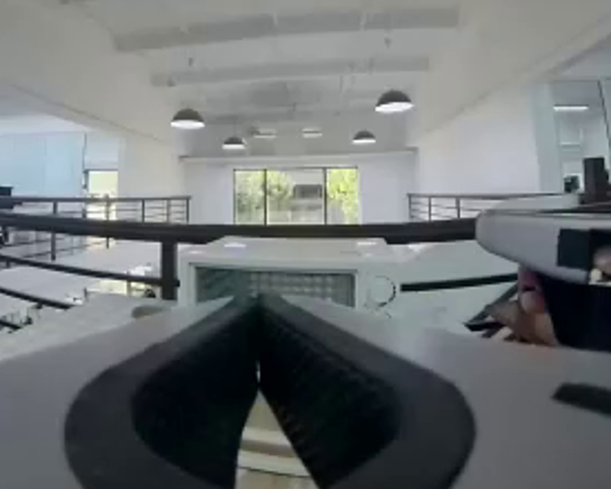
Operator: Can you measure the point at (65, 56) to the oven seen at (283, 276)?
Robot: 478 cm.
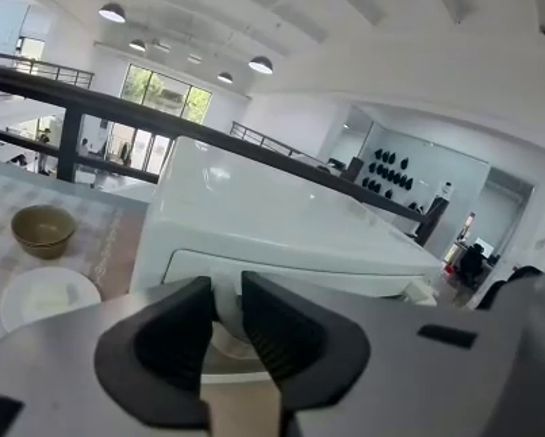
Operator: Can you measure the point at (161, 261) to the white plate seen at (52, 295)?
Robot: 28 cm.
